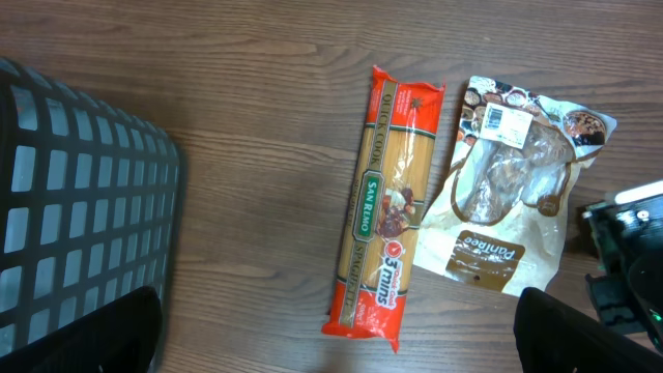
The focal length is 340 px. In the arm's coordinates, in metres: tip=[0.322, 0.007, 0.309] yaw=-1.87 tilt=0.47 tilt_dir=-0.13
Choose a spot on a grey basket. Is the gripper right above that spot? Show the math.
Grey basket: pixel (90, 164)
Spot straight below the gripper: (353, 218)
Gap right in the picture ≈ -0.189 m
Gap up in the picture ≈ 0.049 m
Picture right, in the arm's axes = (cos(yaw), sin(yaw)) = (cos(-1.87), sin(-1.87)) = (-0.295, -0.956)
Picture up, in the arm's axes = (-sin(yaw), cos(yaw)) = (0.956, -0.295)
Move = gap right * picture right + gap up * picture up = -0.189 * (-0.295, -0.956) + 0.049 * (0.956, -0.295) = (0.103, 0.166) m
Goal = tip + move = (0.322, 0.007) + (0.103, 0.166) = (0.425, 0.173) m
Length of the move = sqrt(0.103^2 + 0.166^2) = 0.195 m
Lined up (within 0.02 m)? 0.195 >= 0.02, so no
